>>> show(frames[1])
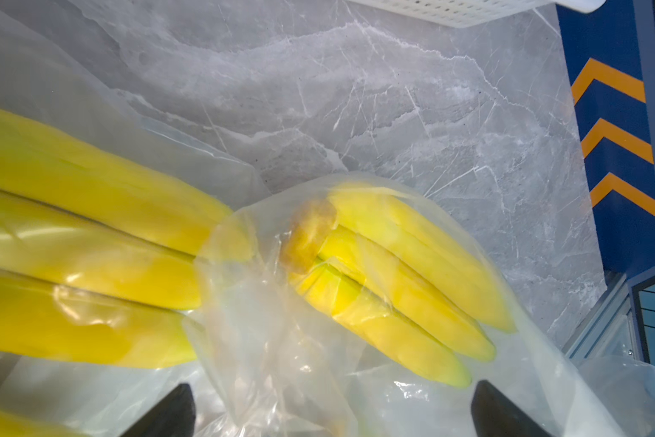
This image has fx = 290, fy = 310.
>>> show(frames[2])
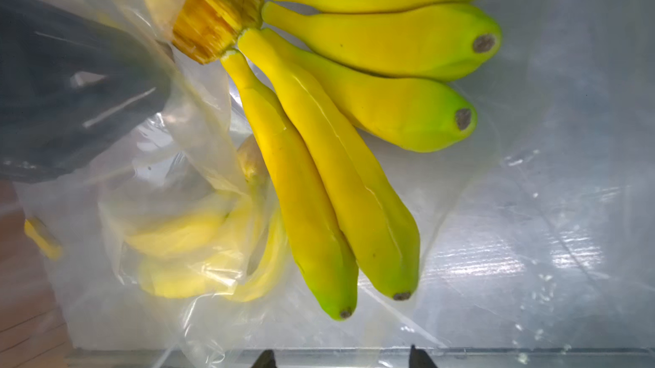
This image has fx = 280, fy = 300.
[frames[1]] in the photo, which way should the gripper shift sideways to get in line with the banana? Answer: left
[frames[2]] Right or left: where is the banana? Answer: right
